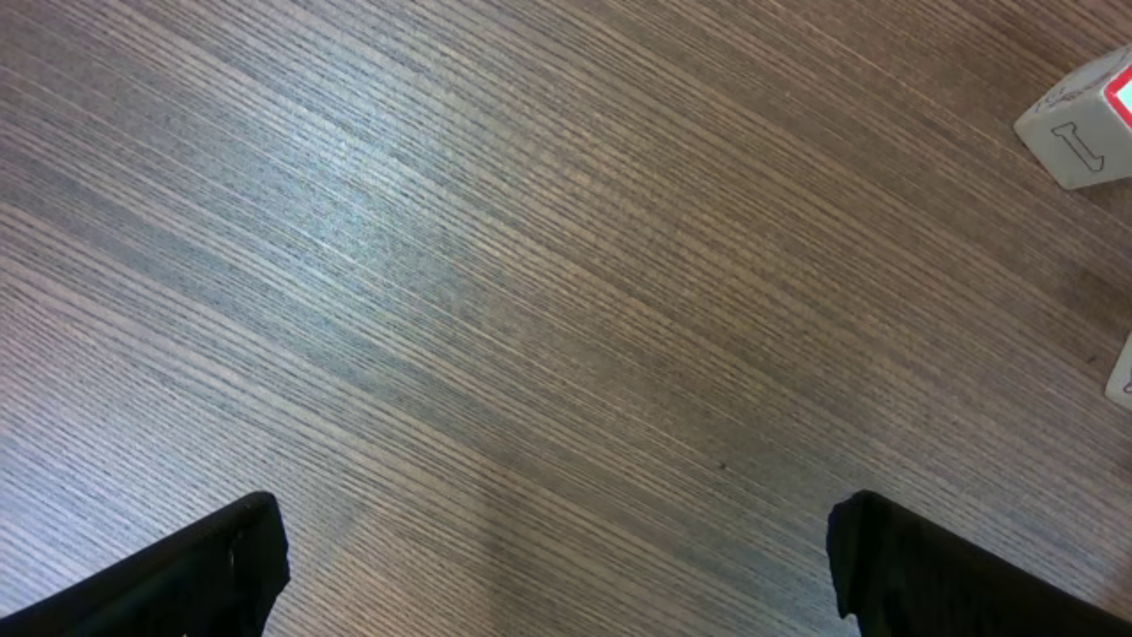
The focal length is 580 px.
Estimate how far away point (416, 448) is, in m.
0.189
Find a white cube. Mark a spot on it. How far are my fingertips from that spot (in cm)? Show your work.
Where the fingertips would meet: at (563, 523), depth ~ 9.5 cm
White cube: at (1074, 130), depth ~ 17.6 cm
Ahead = object depth - fingertip depth = 17.6 - 9.5 = 8.1 cm
Right of the fingertips ~ 15.8 cm
Down from the fingertips ~ -9.3 cm
Distance = sqrt(ahead**2 + right**2 + down**2) = sqrt(8.1**2 + 15.8**2 + (-9.3)**2) = 20.0 cm
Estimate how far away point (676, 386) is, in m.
0.193
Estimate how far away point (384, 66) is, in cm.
18.9
